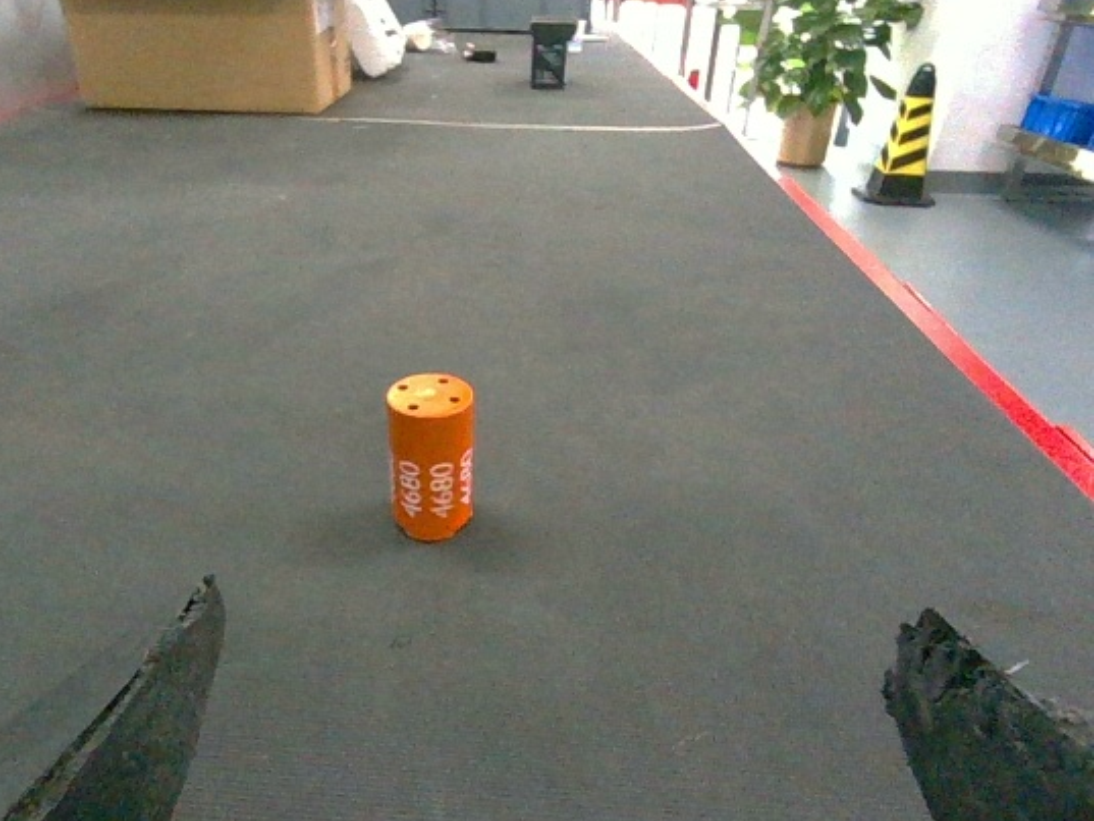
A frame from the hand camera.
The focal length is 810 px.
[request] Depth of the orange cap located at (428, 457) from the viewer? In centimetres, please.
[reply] Looks like 41.5 cm.
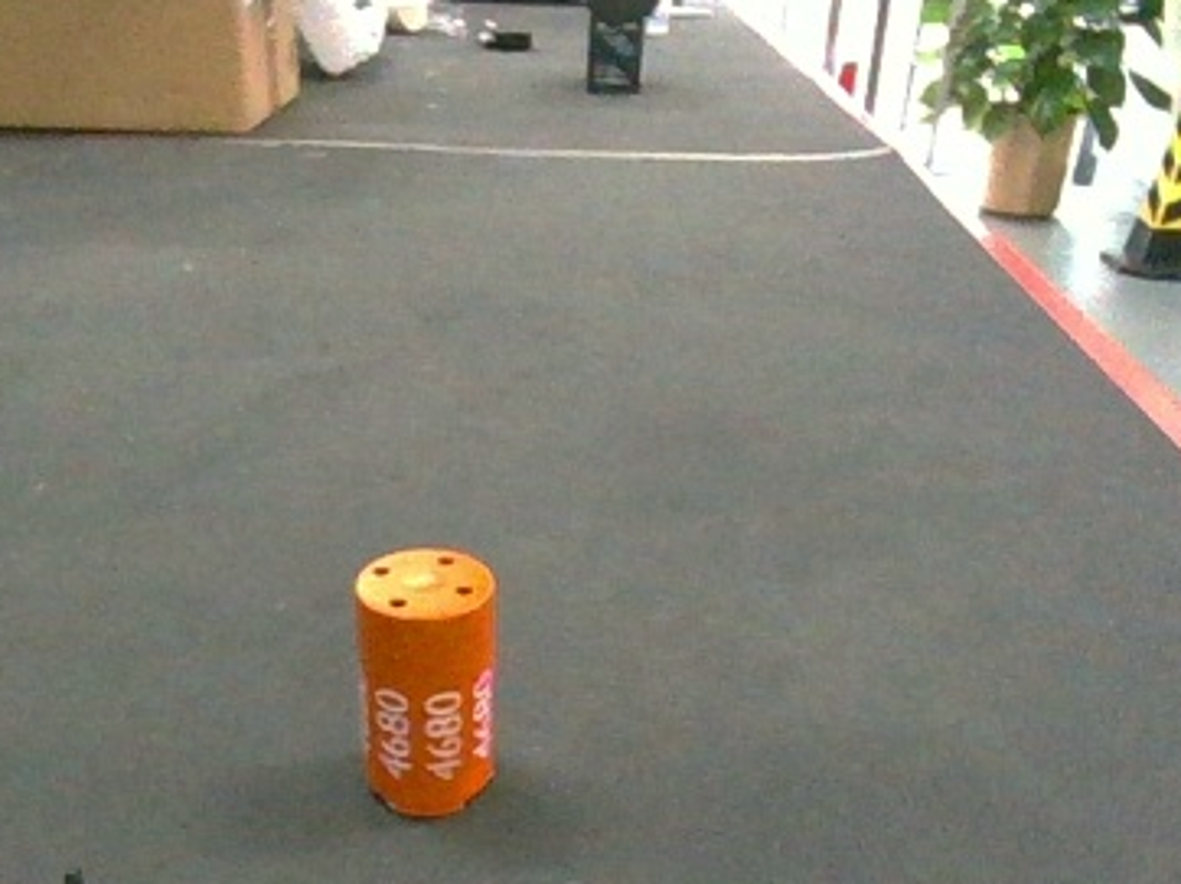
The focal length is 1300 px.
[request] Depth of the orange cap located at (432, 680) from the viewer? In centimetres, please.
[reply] Looks like 41.4 cm.
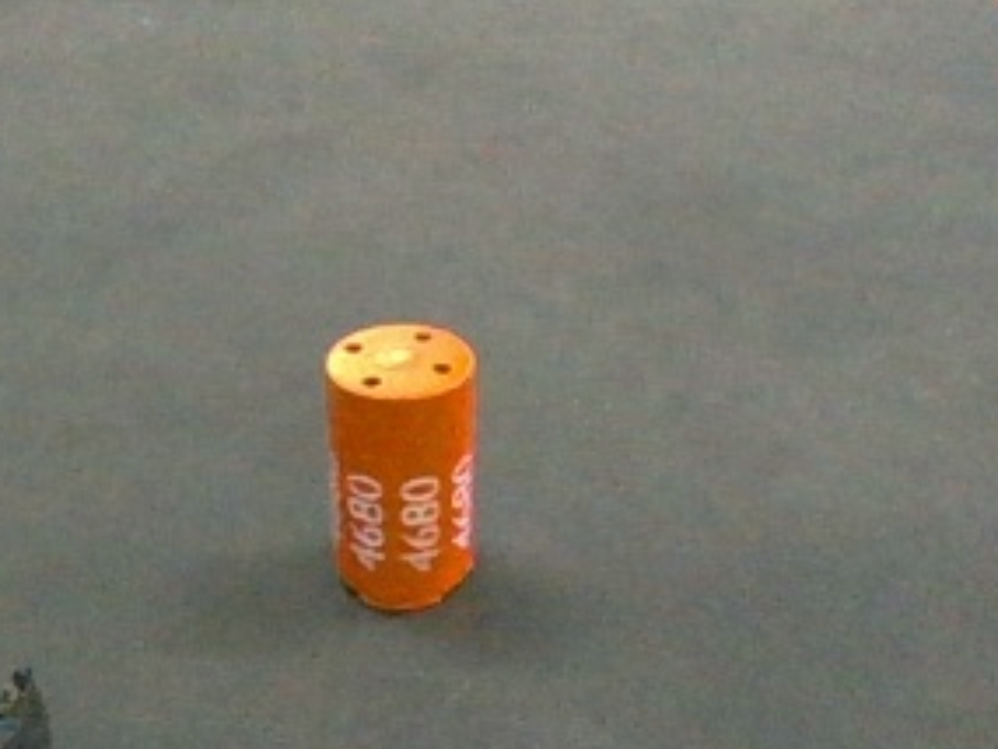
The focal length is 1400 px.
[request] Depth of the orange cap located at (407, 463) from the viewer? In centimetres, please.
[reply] Looks like 41.5 cm.
